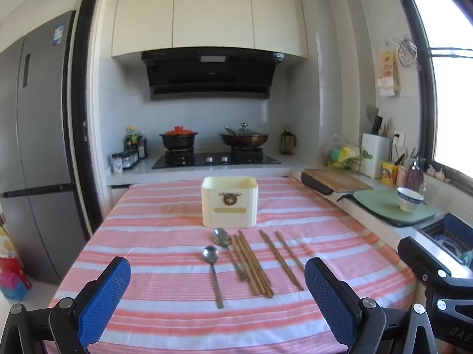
Would you mind estimating how wide the cream utensil box near [228, 199] is, in centimetres? Return JSON.
Answer: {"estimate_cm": 15.7}
Depth-wise, which is further back, the range hood near [178, 72] or the pink-and-white striped cloth near [167, 334]? Return JSON.
Answer: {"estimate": "range hood"}
distance from the range hood near [178, 72] to the cream utensil box near [228, 199], in centimetres? Return JSON.
Answer: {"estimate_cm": 108.8}
Please compare the cream utensil box near [228, 199] and the grey fridge near [44, 212] and say which is nearer to the camera. Return JSON.
Answer: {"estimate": "cream utensil box"}
